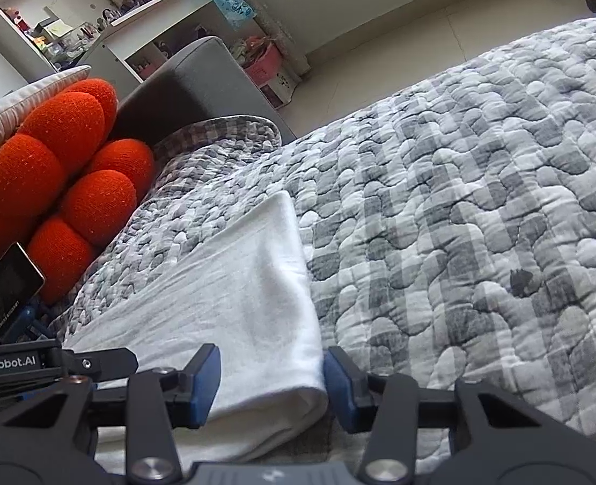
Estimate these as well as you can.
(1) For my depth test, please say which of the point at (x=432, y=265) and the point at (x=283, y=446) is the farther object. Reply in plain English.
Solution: The point at (x=432, y=265) is deeper.
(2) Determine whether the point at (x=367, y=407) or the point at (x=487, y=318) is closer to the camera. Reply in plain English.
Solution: The point at (x=367, y=407) is in front.
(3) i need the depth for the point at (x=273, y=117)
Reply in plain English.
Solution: Somewhere near 29.7 inches.
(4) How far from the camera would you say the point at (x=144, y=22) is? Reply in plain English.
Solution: 44.1 inches from the camera.
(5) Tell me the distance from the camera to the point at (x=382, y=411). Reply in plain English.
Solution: Somewhere near 3.0 inches.
